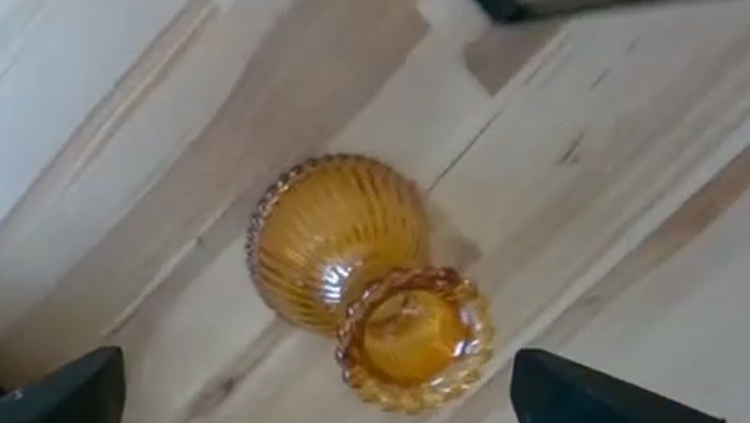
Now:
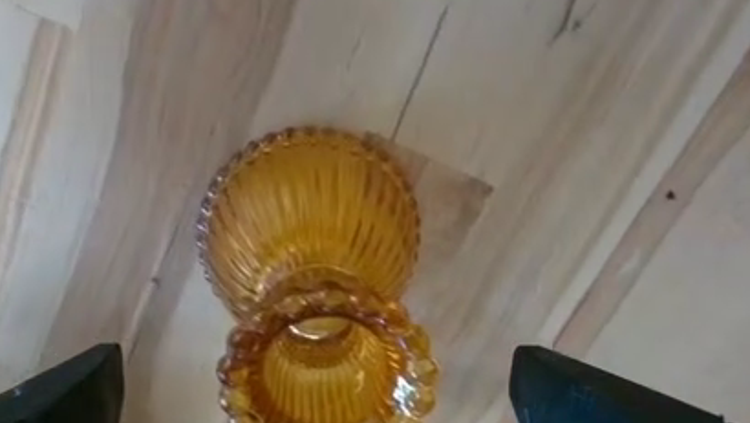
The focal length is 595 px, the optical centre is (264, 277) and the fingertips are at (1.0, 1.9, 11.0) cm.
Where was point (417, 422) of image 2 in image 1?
[480, 367]
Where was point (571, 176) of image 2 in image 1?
[536, 264]
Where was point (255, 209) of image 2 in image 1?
[317, 207]
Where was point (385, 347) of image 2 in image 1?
[454, 317]
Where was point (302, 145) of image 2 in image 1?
[366, 170]
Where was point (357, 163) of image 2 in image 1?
[409, 201]
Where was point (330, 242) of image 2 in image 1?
[385, 247]
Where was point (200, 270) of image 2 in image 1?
[243, 241]
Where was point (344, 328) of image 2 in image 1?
[422, 305]
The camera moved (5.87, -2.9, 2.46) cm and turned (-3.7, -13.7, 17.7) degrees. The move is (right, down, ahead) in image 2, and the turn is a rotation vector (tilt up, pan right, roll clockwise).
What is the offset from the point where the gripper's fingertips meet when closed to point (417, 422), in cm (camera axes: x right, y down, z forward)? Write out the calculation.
In image 1: (480, 367)
Lens distortion: small
With the camera's turn undone = (480, 367) rotated by (3.7, 13.7, -17.7) degrees = (671, 235)
Disparity in x = 671 − 417 = 254 px
Pixels from centre = 671 − 264 = 407 px
Depth = (focal length × move right − pixels from centre × move ahead) / disparity = (595 × 5.87 − 407 × 2.46) / 254 = (3492.65 − 1001.22) / 254 = 2491.43 / 254 = 9.8 cm
Right of the camera = (x − centre x) × depth / focal length = (417 − 264) × 9.8 / 595 = 2.5 cm
Down from the camera = (y − centre y) × depth / focal length = (422 − 277) × 9.8 / 595 = 2.4 cm
From the fingertips = (right, down, depth) − fingertips = (2.5, 2.4, 9.8) − (1.0, 1.9, 11.0) = (1.5, 0.5, -1.2) cm
Between the fingers? yes
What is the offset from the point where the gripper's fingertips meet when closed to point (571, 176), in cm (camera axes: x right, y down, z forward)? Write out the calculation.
In image 1: (536, 264)
Lens distortion: small
With the camera's turn undone = (536, 264) rotated by (3.7, 13.7, -17.7) degrees = (707, 101)
Disparity in x = 707 − 571 = 136 px
Pixels from centre = 707 − 264 = 443 px
Depth = (focal length × move right − pixels from centre × move ahead) / disparity = (595 × 5.87 − 443 × 2.46) / 136 = (3492.65 − 1089.78) / 136 = 2402.87 / 136 = 17.7 cm
Right of the camera = (x − centre x) × depth / focal length = (571 − 264) × 17.7 / 595 = 9.1 cm
Down from the camera = (y − centre y) × depth / focal length = (176 − 277) × 17.7 / 595 = -3.0 cm
From the fingertips = (right, down, depth) − fingertips = (9.1, -3.0, 17.7) − (1.0, 1.9, 11.0) = (8.1, -4.9, 6.7) cm
Between the fingers? no
